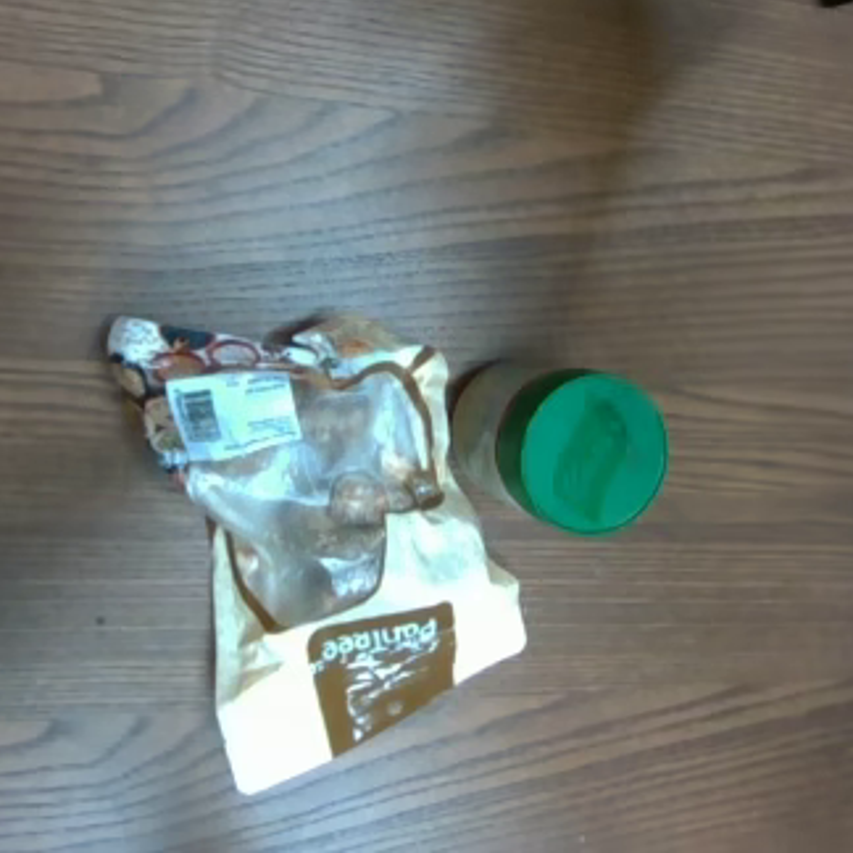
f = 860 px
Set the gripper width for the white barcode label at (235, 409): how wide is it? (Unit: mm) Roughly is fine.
33 mm

